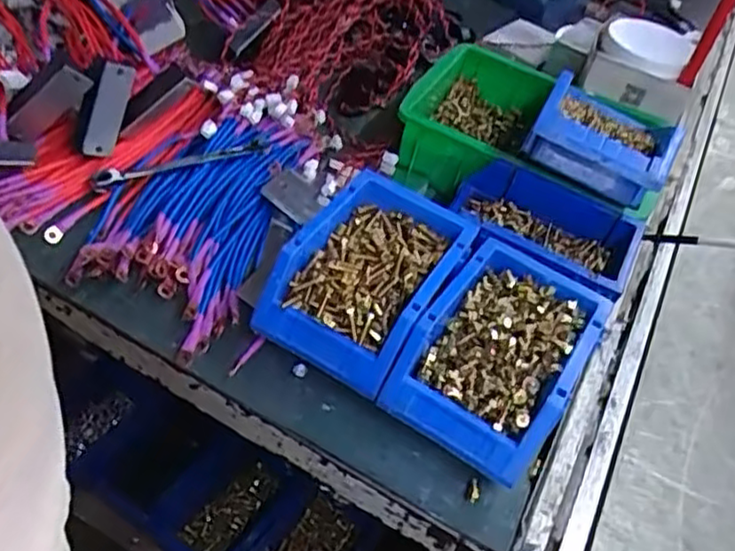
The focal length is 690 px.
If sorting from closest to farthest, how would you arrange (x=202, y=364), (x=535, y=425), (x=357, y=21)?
(x=535, y=425)
(x=202, y=364)
(x=357, y=21)

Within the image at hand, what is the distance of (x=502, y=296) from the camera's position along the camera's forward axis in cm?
51.0

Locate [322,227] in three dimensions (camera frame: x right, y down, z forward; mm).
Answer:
(-34, -36, 526)

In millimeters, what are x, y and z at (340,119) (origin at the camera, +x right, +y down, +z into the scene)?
(-28, -161, 714)

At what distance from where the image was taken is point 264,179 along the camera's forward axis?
601mm

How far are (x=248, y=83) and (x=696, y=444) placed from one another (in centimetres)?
51.6

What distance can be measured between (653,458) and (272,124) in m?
0.44

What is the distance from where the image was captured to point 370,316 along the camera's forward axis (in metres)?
0.48

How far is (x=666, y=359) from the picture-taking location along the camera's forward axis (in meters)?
0.60

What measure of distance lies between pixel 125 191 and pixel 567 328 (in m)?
0.38

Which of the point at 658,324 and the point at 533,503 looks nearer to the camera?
the point at 533,503

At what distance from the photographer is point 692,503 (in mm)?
507

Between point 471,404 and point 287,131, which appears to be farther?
point 287,131

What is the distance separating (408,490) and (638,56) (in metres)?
0.47

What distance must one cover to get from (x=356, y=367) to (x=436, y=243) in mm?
120

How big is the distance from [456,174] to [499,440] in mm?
275

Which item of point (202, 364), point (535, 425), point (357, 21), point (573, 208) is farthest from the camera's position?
point (357, 21)

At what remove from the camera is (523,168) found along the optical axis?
608 mm

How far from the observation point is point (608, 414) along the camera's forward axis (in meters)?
0.55

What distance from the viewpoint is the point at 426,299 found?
0.49 metres

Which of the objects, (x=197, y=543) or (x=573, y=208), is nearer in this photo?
(x=573, y=208)

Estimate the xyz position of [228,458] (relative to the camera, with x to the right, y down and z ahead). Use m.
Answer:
(-0.170, 0.224, 0.849)

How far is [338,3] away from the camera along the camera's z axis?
29.01 inches
